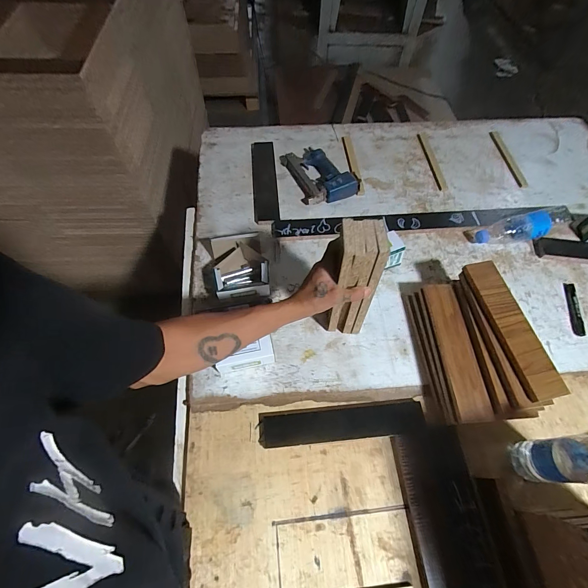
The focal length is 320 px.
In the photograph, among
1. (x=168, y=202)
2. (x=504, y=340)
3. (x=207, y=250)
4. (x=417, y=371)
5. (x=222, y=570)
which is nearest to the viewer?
(x=222, y=570)

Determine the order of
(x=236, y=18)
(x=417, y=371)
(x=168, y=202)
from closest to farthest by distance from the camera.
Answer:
(x=417, y=371)
(x=168, y=202)
(x=236, y=18)

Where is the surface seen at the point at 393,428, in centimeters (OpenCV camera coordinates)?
(18.3, 24.5, 57.5)

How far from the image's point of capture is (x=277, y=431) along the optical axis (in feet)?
1.905

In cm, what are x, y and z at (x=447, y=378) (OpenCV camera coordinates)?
(29.0, 16.0, 59.5)

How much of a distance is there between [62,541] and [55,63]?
0.907 m

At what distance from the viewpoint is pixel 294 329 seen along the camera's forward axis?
0.685 meters

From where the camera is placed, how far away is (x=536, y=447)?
51.1 cm

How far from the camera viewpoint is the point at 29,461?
18.7 cm

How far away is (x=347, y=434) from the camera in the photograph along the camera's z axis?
57.0 cm

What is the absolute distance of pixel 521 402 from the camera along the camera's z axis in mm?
535

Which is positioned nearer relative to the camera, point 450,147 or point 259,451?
point 259,451

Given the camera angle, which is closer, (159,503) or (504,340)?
(159,503)

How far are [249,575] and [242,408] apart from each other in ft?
0.826

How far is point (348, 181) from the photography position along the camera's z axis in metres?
0.855

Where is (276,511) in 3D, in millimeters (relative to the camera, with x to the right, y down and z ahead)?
(-28, 365, 526)

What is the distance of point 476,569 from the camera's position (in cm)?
48.7

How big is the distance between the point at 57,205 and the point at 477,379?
1.274 metres

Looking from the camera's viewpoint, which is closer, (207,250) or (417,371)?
(417,371)

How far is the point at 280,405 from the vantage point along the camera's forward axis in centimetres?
60.7

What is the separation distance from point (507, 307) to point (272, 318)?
45.0 centimetres

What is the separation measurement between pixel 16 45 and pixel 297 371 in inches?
46.71

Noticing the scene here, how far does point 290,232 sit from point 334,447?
496mm
